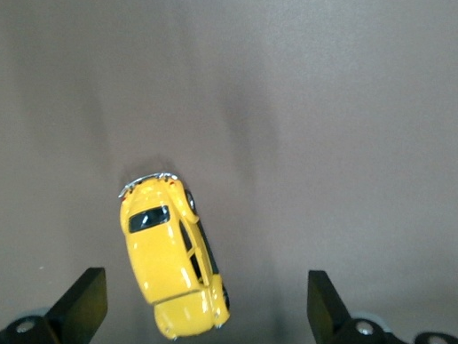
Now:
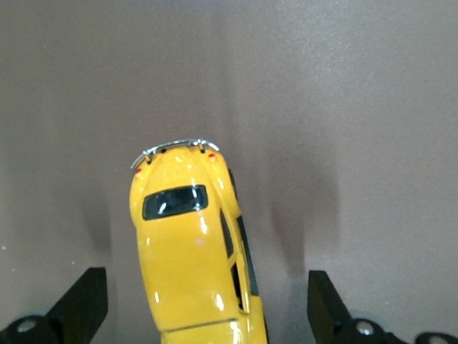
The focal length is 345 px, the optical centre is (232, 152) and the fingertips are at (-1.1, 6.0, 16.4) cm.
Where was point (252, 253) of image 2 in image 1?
[213, 243]
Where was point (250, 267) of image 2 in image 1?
[210, 253]
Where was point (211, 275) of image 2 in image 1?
[177, 265]
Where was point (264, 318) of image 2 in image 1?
[224, 288]
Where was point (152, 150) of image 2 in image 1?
[131, 184]
